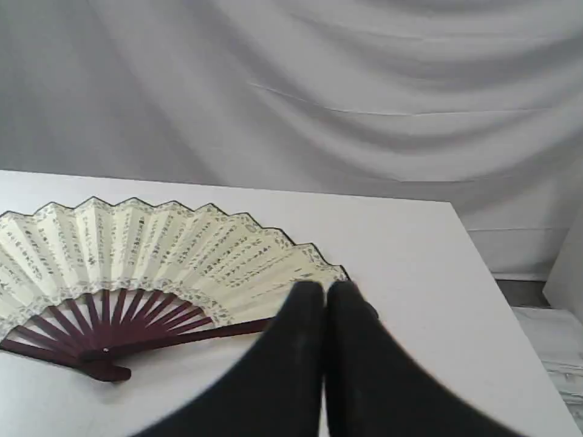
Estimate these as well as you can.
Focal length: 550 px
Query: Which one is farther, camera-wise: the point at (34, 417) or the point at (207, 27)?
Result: The point at (207, 27) is deeper.
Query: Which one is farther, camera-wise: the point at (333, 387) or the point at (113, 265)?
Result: The point at (113, 265) is deeper.
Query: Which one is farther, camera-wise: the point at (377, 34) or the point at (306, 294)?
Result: The point at (377, 34) is deeper.
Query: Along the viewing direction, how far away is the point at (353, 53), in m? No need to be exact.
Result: The depth is 1.56m.
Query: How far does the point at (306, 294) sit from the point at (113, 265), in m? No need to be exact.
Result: About 0.64m.
